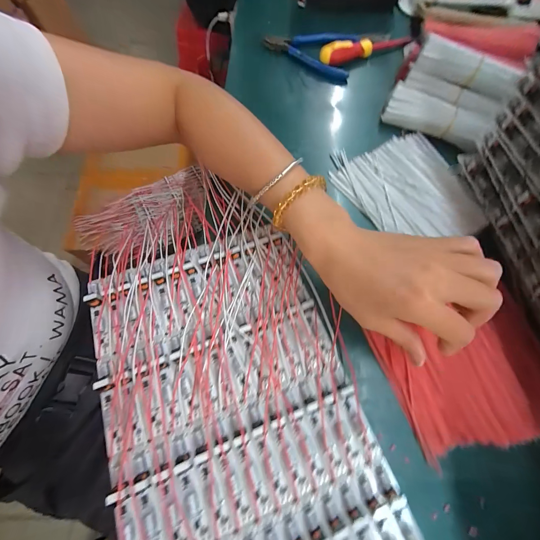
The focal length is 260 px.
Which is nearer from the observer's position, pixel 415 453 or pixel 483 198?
pixel 415 453

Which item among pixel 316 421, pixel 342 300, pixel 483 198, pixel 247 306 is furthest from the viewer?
pixel 483 198

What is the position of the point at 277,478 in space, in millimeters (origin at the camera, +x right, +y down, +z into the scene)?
(6, 156, 193)

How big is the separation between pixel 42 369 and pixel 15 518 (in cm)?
96.9

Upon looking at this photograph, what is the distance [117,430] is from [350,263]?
22.0 cm

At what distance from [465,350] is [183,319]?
0.246 m

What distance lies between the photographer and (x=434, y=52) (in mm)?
303

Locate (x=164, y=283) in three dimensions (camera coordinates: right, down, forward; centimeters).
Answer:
(-10.2, 1.3, 24.8)

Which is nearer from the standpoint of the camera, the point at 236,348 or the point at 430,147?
the point at 236,348

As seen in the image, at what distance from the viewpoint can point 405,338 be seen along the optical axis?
0.195 meters

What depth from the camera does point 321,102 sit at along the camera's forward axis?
361 mm

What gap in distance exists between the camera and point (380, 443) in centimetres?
20.4

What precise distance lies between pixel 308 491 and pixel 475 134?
0.409 m

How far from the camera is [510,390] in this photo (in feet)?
0.697

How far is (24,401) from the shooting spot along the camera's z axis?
22.7 cm

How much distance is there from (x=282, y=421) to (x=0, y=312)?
0.222m

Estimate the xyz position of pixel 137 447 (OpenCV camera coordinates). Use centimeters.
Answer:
(-10.1, 13.6, 19.7)

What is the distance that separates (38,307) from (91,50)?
0.211m

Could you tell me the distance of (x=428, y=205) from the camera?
0.922 ft

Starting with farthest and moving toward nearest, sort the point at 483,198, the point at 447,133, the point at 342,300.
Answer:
1. the point at 447,133
2. the point at 483,198
3. the point at 342,300

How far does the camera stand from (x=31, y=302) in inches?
8.17

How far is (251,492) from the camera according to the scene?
19.0 cm

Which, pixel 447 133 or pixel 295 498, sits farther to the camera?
pixel 447 133
